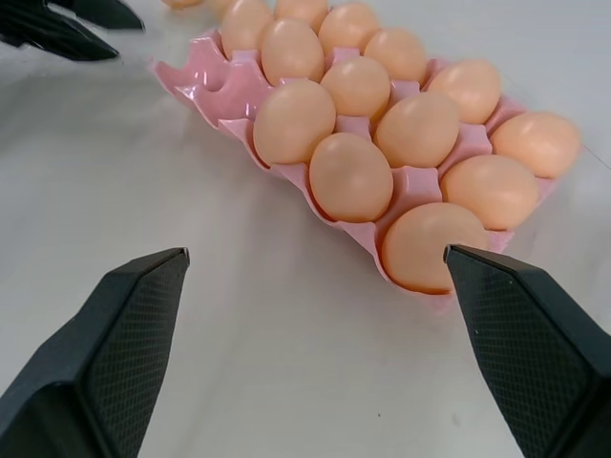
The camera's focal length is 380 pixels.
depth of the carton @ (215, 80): 0.23 m.
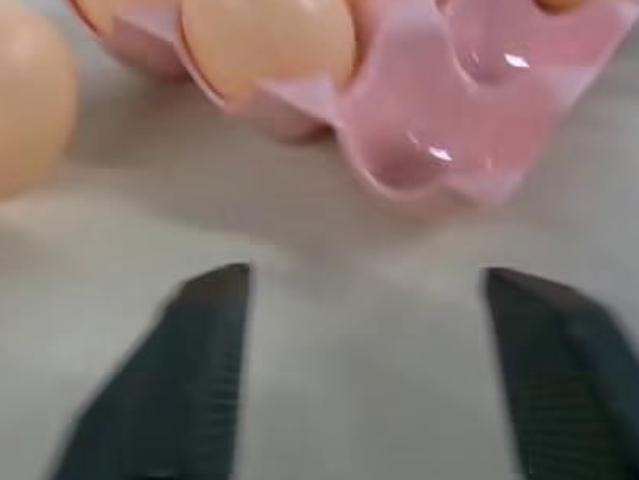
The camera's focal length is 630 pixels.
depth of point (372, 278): 0.15 m.
